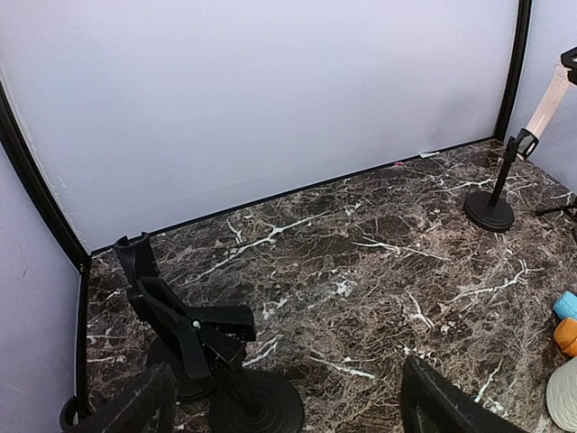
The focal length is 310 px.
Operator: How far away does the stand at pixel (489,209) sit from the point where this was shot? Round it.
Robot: 0.52 metres.
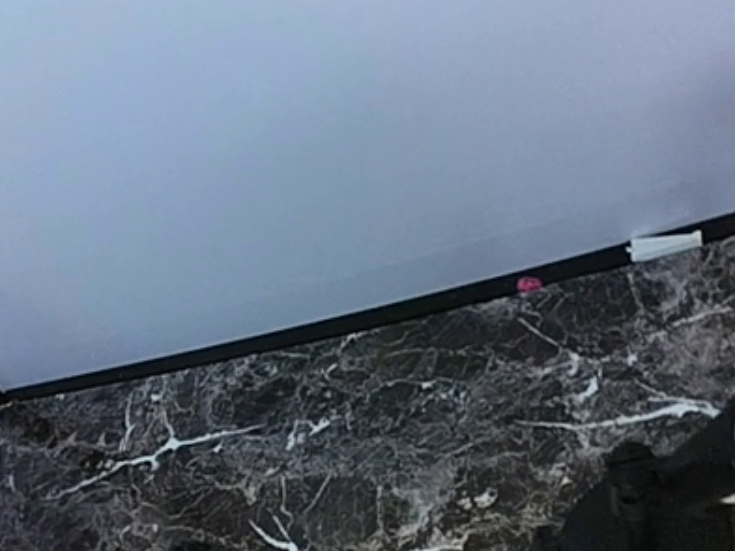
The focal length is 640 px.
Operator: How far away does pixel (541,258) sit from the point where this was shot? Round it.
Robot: 0.53 metres.
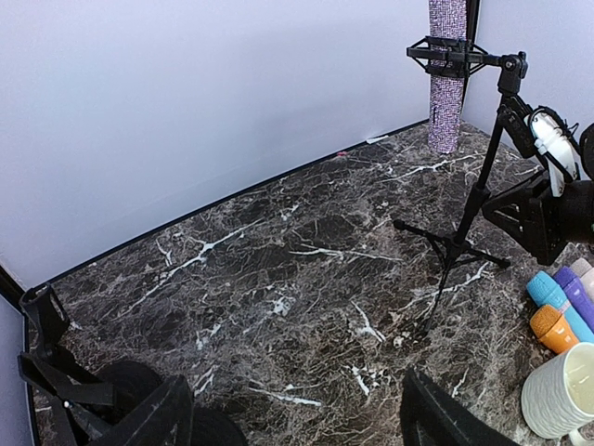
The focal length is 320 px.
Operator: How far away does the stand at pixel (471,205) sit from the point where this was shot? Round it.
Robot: 0.34 metres.
